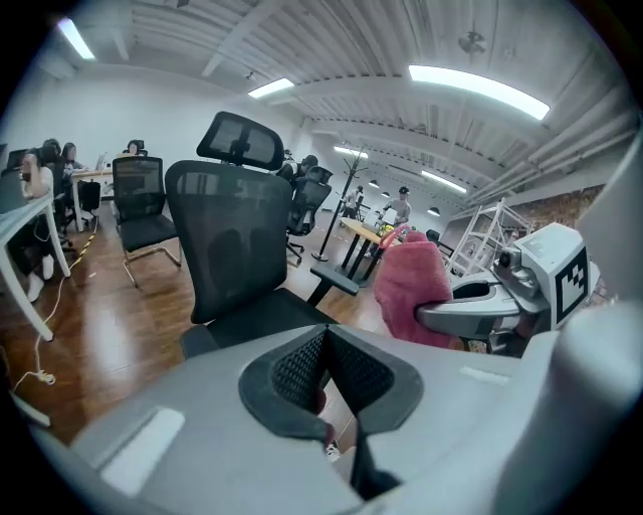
[INFO] how much farther the surface at (261, 324) is than the surface at (395, 299): 39.0 centimeters
[INFO] depth of the surface at (213, 262): 41.7 centimeters
[INFO] the surface at (328, 187) ↔ the surface at (213, 262) distance: 152.0 centimeters
[INFO] depth of the surface at (371, 277): 232.1 centimeters
[INFO] the surface at (328, 187) depth (from camera): 165.3 centimeters
